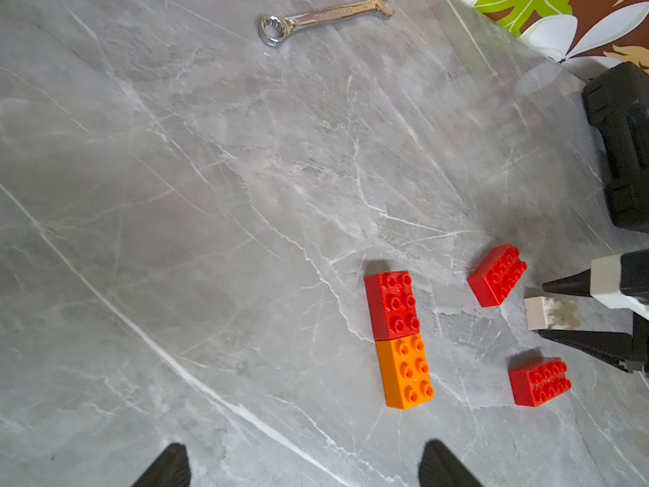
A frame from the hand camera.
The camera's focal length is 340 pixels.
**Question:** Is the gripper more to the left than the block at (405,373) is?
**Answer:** yes

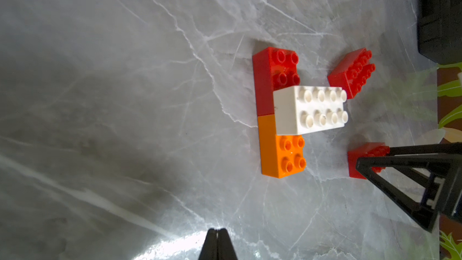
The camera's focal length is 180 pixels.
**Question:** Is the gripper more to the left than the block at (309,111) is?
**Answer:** yes

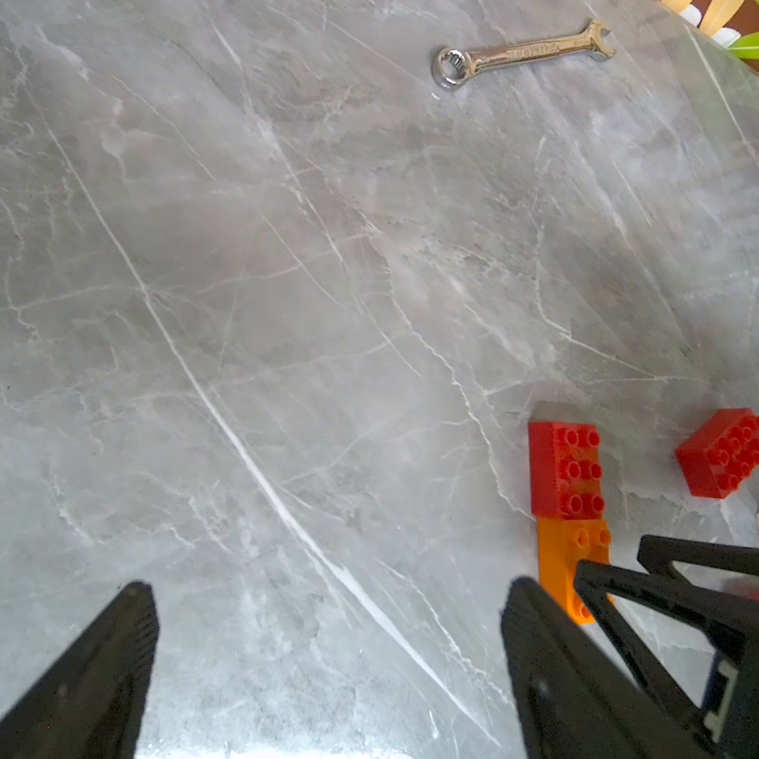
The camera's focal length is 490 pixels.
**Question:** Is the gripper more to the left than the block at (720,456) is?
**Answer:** yes

